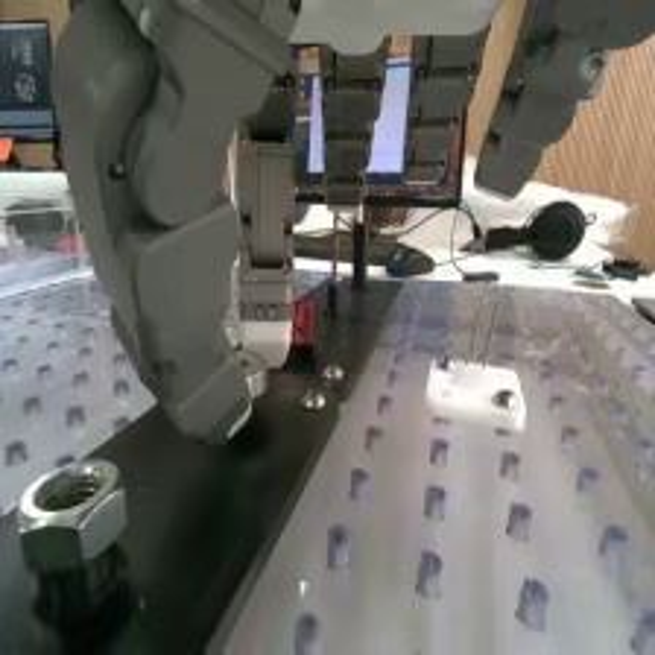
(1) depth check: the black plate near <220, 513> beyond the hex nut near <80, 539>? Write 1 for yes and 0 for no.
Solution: 1
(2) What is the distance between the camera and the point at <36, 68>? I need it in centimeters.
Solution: 139.0cm.
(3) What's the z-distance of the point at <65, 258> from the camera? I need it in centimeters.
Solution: 38.1cm.
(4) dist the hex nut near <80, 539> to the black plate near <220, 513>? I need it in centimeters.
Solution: 3.5cm.
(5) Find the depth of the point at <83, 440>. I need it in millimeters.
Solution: 148mm.
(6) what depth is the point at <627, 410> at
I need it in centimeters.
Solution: 17.0cm.
